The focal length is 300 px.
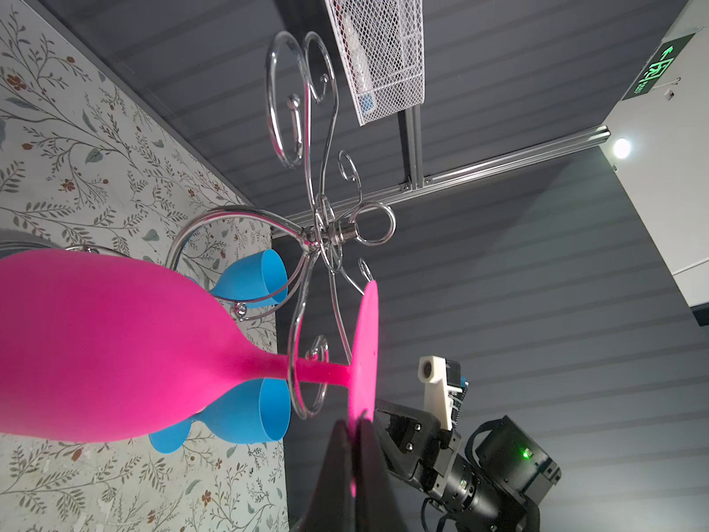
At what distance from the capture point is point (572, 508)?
23.25 inches

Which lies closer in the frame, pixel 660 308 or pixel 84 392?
pixel 84 392

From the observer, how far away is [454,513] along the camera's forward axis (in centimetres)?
33.9

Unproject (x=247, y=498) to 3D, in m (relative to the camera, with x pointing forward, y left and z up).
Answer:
(0.538, 0.195, -0.394)

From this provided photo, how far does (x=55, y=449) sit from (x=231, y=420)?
16.3cm

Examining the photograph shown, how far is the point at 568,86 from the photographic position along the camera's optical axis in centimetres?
64.5

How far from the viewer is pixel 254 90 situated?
0.547m

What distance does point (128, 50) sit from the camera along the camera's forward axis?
0.456m

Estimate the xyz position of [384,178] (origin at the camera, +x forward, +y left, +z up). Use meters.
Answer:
(0.840, -0.084, 0.229)

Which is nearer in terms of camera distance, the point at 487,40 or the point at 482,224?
the point at 487,40

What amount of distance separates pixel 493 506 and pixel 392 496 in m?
0.380

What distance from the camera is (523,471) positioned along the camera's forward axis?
1.102 ft

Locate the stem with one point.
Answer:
(316, 370)

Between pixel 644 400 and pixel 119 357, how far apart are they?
0.873 meters

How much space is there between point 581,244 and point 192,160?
2.951 ft

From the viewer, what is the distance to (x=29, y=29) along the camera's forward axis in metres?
0.350

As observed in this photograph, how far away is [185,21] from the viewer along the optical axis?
434 millimetres

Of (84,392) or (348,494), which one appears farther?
(84,392)
